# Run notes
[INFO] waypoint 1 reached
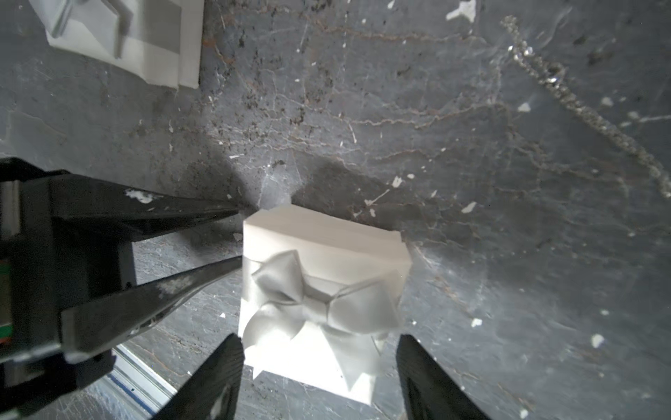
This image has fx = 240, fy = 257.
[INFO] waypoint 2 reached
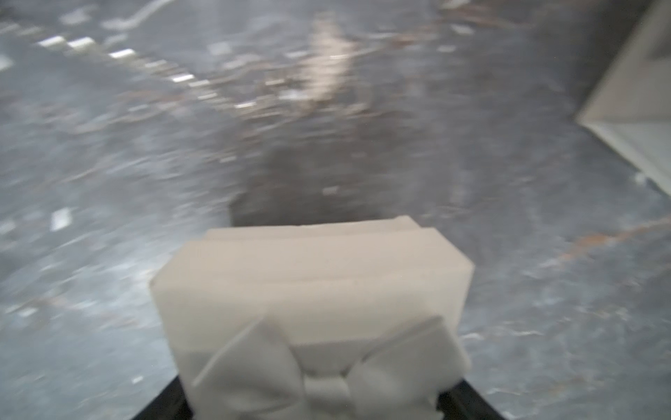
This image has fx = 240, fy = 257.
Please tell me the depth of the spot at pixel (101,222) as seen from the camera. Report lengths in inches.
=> 3.4
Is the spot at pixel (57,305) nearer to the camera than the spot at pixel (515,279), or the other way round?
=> spot at pixel (57,305)
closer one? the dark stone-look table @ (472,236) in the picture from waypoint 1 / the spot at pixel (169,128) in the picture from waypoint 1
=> dark stone-look table @ (472,236) in the picture from waypoint 1
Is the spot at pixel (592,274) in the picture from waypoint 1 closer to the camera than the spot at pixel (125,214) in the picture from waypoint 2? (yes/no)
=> no
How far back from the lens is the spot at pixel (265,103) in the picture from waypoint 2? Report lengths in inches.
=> 3.2
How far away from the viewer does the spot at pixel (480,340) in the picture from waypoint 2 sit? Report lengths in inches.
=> 4.8
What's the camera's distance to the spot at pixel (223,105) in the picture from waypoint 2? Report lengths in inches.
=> 3.1
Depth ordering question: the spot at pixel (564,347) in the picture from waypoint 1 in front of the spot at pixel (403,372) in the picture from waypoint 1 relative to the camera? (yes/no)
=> no
